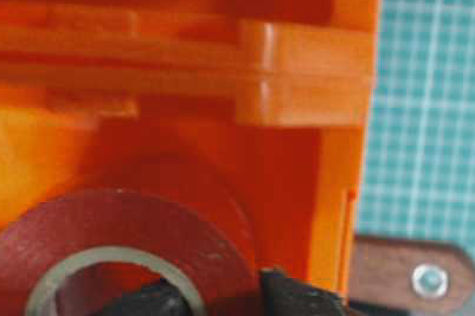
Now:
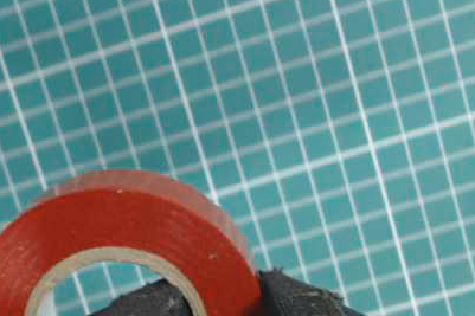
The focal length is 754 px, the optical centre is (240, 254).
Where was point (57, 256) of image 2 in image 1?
moved
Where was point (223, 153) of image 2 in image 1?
out of view
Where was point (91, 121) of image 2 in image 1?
out of view
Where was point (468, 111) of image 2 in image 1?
out of view
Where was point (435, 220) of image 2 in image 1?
out of view
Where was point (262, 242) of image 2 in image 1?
out of view
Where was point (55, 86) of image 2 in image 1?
out of view
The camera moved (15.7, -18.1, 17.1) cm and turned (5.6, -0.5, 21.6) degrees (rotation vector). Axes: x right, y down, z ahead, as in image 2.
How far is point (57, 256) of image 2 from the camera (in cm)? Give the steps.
In image 1: it moved, so can't triangulate
Depth by eye ~ 13.7 cm
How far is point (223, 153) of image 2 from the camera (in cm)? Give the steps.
In image 1: out of view, so can't triangulate
Depth by eye ~ 22.7 cm
